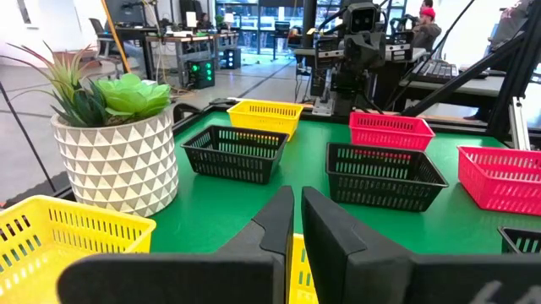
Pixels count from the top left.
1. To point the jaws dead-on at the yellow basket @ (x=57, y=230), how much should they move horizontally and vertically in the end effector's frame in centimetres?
24.1 to the left / 12.0 down
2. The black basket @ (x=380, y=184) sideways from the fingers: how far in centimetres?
13.2 to the right
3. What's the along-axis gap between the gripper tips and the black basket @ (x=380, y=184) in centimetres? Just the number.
23.1
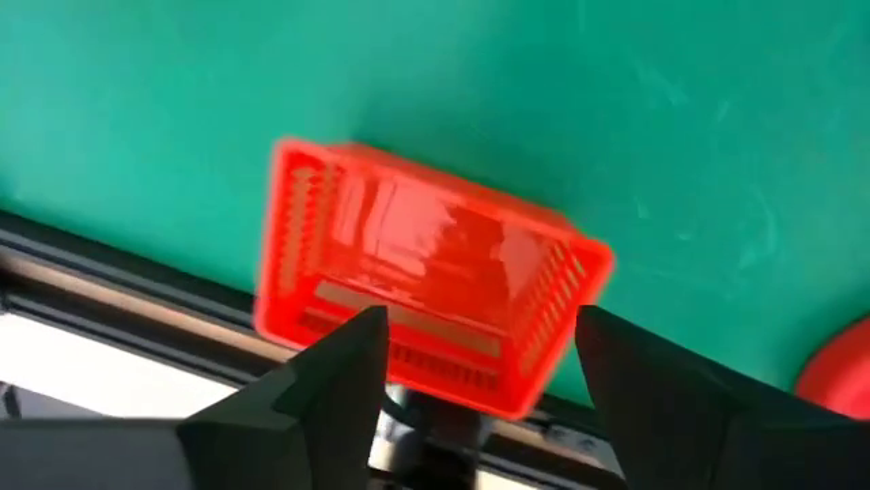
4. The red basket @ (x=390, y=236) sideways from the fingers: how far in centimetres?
3.8 to the left
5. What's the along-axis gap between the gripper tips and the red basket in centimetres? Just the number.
14.5
